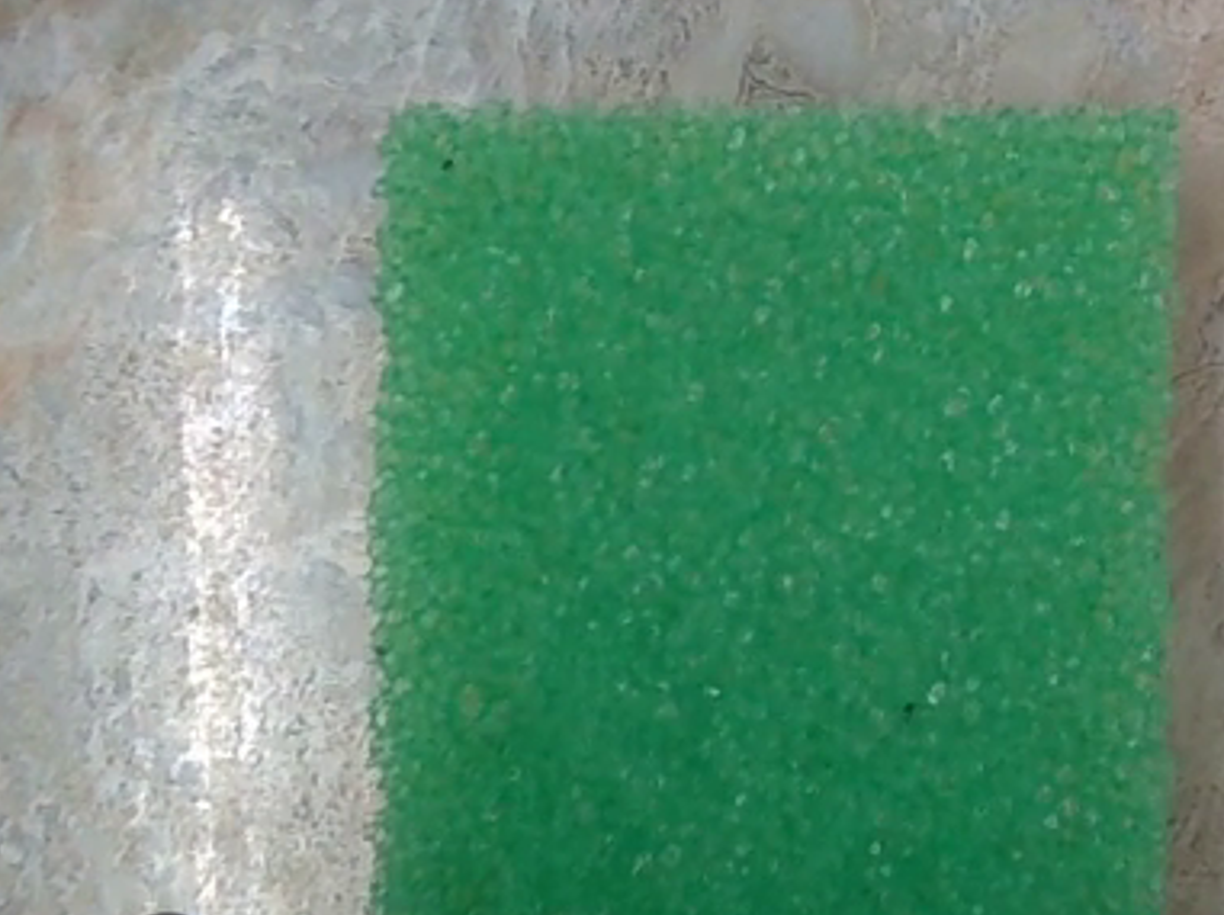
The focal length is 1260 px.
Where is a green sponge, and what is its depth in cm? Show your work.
Pixel: (769, 425)
Edge pixels: (380, 701), (1164, 701)
Span in the image = 1164 - 380 = 784 px
Physical span ≈ 7.7 cm
Depth = focal length · physical span / span in the image = 1260 · 7.7 / 784 = 12.4 cm
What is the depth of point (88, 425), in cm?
12.6
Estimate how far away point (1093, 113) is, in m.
0.125
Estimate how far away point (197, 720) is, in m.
0.125
